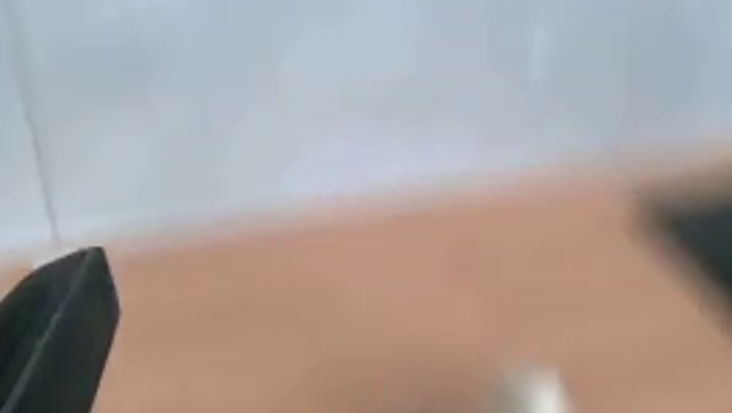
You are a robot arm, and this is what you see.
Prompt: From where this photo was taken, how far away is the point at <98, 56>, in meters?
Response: 0.718 m

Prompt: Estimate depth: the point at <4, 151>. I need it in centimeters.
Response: 73.1 cm

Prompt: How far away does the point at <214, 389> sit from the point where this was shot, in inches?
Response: 25.8 in

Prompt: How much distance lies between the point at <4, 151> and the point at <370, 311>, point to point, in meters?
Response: 0.322 m

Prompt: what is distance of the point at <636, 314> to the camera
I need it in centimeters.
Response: 78.8 cm

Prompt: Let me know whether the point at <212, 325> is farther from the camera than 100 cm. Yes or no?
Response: no

